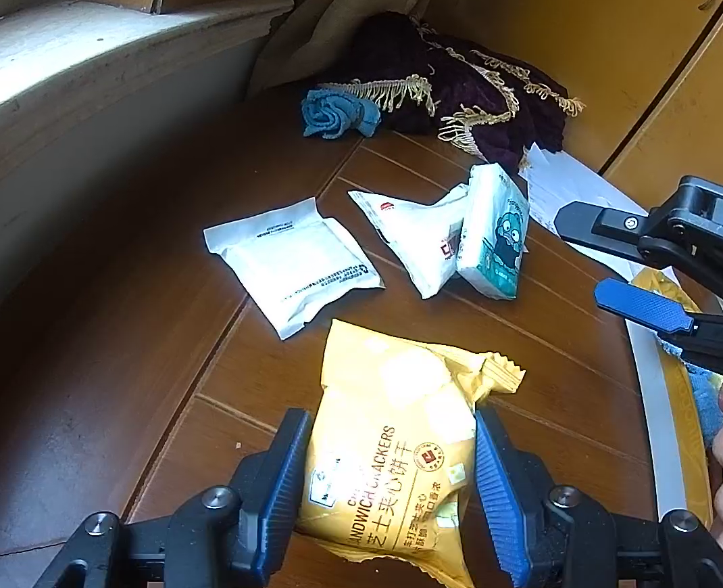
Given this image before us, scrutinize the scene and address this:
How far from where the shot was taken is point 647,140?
1.809ft

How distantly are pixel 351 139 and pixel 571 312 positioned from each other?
0.23 meters

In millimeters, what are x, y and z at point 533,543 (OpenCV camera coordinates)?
(31, 45, 61)

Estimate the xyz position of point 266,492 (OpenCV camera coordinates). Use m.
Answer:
(-0.020, 0.040, 0.077)

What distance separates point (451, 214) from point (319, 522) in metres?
0.19

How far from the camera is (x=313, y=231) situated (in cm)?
23.0

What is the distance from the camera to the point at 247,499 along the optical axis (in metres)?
0.07

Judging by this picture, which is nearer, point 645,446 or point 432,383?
point 432,383

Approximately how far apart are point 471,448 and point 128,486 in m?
0.12

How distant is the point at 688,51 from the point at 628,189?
0.29m

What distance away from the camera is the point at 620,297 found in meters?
0.20

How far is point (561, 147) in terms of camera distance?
579mm

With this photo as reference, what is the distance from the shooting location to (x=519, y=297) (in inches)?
11.13

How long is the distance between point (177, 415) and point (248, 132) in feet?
0.73

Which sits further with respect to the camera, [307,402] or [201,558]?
[307,402]

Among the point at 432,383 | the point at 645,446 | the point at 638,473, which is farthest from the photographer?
the point at 645,446

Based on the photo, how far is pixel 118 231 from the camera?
0.19 metres

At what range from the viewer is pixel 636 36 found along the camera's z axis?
1.501 ft

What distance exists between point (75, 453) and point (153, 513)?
0.04 meters

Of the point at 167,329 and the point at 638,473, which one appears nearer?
the point at 167,329

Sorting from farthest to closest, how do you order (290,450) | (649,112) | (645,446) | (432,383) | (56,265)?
1. (649,112)
2. (645,446)
3. (56,265)
4. (432,383)
5. (290,450)

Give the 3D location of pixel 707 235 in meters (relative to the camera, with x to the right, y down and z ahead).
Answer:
(0.106, -0.019, 0.095)

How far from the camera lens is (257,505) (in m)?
0.07
